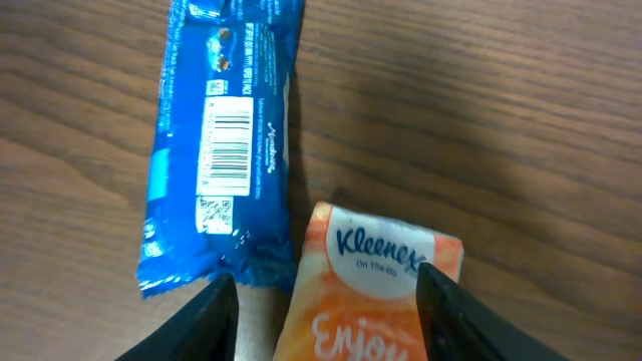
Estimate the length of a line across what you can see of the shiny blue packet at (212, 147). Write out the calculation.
Actual size ≈ 4.7 cm
Endpoints: (153, 146), (286, 150)
Size in the image = √((286 − 153)² + (150 − 146)²) = 133 px
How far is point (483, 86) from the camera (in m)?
0.15
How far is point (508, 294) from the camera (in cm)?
13.0
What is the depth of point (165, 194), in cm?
10.9
